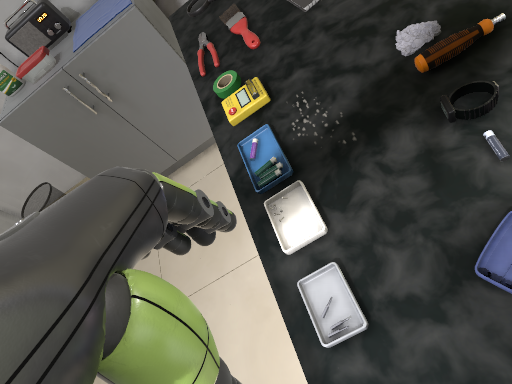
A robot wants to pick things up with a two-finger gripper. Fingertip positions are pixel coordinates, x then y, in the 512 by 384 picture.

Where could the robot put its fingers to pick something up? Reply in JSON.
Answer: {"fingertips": [[271, 233], [321, 202]]}

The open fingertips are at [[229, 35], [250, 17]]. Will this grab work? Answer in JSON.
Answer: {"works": true}

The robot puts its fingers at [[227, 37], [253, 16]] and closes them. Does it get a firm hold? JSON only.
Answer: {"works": true}

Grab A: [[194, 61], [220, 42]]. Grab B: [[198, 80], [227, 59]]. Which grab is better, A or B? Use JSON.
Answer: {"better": "A", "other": "off_balance"}

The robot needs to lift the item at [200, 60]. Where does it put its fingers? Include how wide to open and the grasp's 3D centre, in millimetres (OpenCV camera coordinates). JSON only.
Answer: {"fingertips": [[197, 59], [218, 45]], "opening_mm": 67, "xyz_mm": [-123, -355, 908]}

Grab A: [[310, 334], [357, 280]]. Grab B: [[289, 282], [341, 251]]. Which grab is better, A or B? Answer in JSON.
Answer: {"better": "A", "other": "slips"}

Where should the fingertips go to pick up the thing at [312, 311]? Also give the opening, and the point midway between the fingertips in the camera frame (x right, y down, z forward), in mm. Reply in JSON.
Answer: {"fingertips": [[304, 319], [361, 288]], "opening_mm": 82, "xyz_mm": [96, 141, 449]}

